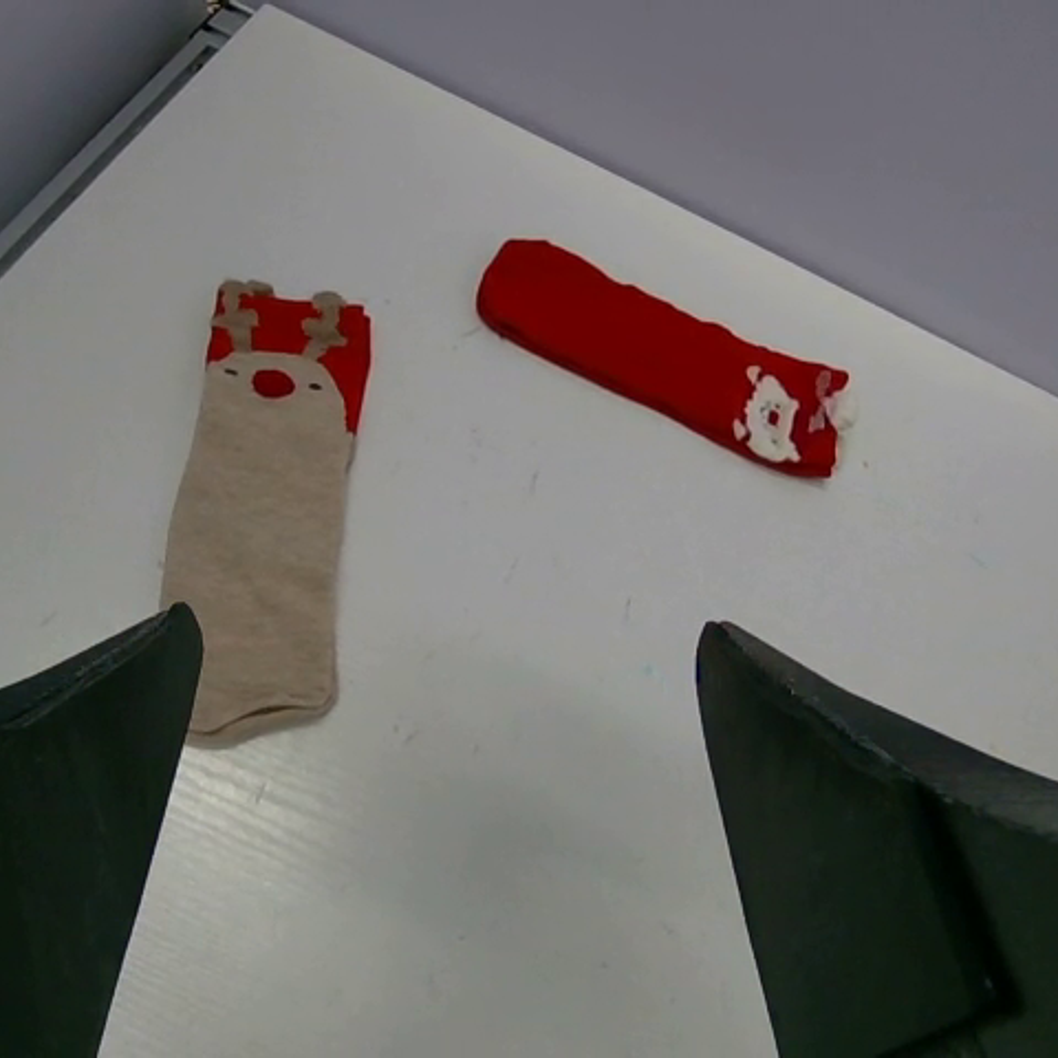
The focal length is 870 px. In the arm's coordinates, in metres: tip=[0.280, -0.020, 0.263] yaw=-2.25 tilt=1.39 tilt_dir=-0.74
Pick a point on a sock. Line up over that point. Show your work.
Sock: at (776, 408)
Where the gripper would land: (298, 849)
Gap right in the picture: about 0.257 m
Gap up in the picture: about 0.266 m
Picture right, in the arm's axes = (cos(yaw), sin(yaw)) = (cos(-2.25), sin(-2.25)) = (-0.628, -0.778)
Picture up, in the arm's axes = (-sin(yaw), cos(yaw)) = (0.778, -0.628)
Move = gap right * picture right + gap up * picture up = 0.257 * (-0.628, -0.778) + 0.266 * (0.778, -0.628) = (0.046, -0.367) m
New position = tip + move = (0.280, -0.020) + (0.046, -0.367) = (0.326, -0.387) m
Distance to move = sqrt(0.046^2 + (-0.367)^2) = 0.370 m
Lined up before the move (within 0.02 m)? 0.370 >= 0.02, so no
